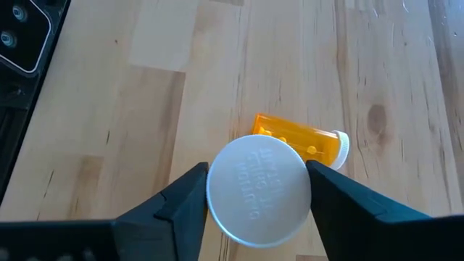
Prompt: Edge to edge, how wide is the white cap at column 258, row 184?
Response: Roughly 0.042 m.

